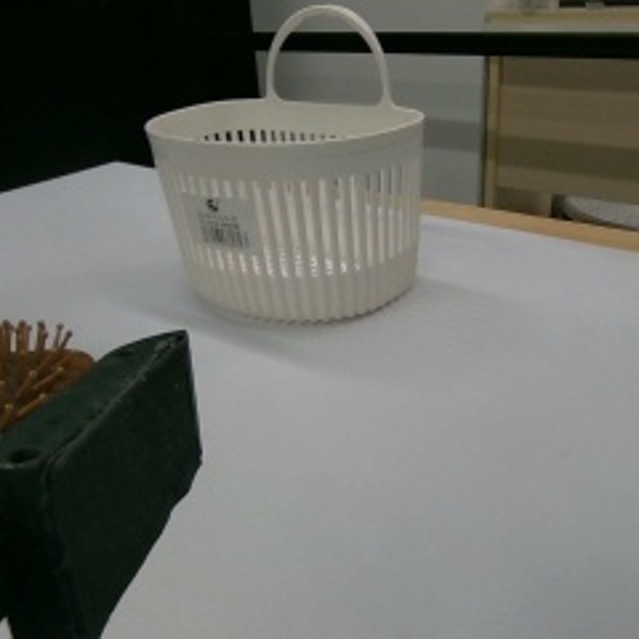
The basket at pixel (291, 177) is approximately 0.14 m in width.
From the lens, the basket at pixel (291, 177) is about 0.27 m away.
